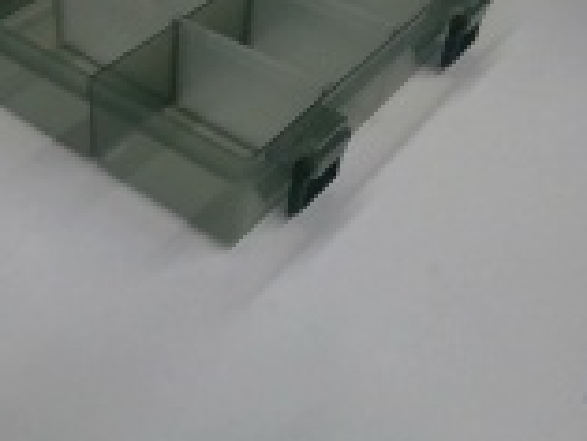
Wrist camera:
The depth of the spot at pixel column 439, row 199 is 12.4 inches.
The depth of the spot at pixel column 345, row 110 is 11.8 inches.
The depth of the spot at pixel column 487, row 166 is 13.1 inches.
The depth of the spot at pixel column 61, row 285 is 10.1 inches.
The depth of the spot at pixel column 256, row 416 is 9.5 inches.
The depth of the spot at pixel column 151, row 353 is 9.7 inches.
